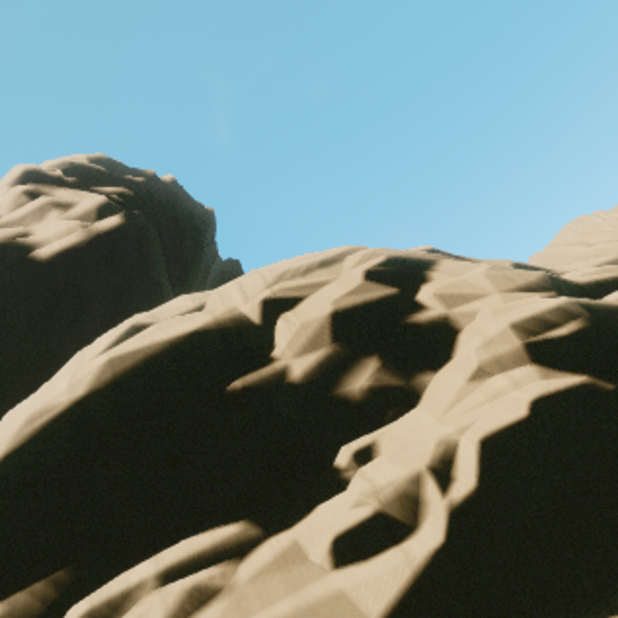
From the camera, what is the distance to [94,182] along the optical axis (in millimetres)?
43282

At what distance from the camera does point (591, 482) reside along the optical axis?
1085 cm

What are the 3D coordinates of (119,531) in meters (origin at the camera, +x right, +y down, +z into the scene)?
(-3.21, 3.63, 11.68)

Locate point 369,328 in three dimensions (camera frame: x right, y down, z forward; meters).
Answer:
(1.33, 0.31, 13.98)

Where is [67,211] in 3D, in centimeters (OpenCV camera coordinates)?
(-1334, -559, 3442)

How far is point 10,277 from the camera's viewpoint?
29.9 m

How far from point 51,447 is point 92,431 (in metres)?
0.74

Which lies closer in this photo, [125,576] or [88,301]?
[125,576]

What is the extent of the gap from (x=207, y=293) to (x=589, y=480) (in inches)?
416

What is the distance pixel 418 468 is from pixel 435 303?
4.57 metres

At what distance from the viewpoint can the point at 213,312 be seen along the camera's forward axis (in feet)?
49.9

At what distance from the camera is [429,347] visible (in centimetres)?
1366

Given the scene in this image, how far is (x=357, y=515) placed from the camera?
10460 mm

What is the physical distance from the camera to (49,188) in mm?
37716

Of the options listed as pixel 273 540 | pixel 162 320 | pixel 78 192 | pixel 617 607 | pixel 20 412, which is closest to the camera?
pixel 617 607

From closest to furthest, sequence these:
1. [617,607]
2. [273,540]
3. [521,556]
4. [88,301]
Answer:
[617,607] < [521,556] < [273,540] < [88,301]

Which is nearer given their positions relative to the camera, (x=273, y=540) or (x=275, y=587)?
(x=275, y=587)

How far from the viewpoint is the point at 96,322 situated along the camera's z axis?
31859 mm

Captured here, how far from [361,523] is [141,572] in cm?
341

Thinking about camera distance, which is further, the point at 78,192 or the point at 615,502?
the point at 78,192

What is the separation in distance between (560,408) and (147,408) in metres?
7.76

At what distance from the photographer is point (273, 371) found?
13577 millimetres

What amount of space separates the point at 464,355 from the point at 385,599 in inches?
192
